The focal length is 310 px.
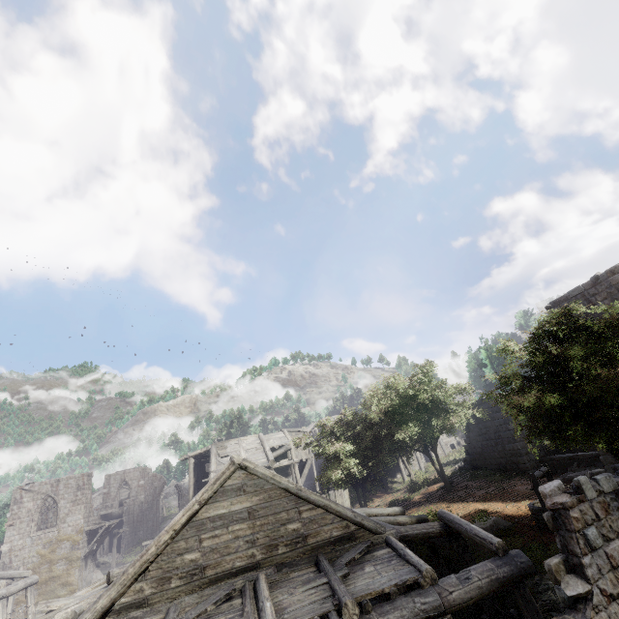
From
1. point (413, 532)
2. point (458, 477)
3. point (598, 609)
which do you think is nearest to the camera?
point (598, 609)

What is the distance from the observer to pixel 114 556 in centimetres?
3456

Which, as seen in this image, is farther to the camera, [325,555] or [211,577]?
[325,555]

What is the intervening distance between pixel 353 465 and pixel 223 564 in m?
13.1

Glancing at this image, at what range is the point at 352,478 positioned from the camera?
20922 mm

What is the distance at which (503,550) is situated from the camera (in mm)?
8562

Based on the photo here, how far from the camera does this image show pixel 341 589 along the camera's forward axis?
762 cm

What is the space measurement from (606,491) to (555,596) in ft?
13.6

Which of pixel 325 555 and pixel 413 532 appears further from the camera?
pixel 413 532

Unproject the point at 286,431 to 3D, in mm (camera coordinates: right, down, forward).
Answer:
(-2301, 12384, 31328)

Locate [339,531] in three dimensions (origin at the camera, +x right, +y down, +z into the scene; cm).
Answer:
(97, 704, 981)

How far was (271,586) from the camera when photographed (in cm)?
843

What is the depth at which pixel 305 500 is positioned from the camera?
998cm

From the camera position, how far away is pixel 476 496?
58.7 ft

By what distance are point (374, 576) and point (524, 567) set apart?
13.3 ft

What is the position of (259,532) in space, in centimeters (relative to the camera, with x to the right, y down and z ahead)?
(-152, 678, 941)

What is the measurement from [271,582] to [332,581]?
181cm

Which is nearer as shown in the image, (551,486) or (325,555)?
(551,486)

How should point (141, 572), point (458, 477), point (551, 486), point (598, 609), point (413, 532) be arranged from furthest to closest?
point (458, 477)
point (413, 532)
point (141, 572)
point (551, 486)
point (598, 609)

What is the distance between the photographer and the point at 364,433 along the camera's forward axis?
2350cm

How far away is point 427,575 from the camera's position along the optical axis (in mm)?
7938

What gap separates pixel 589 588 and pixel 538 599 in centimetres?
371

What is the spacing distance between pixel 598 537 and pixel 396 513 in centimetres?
886
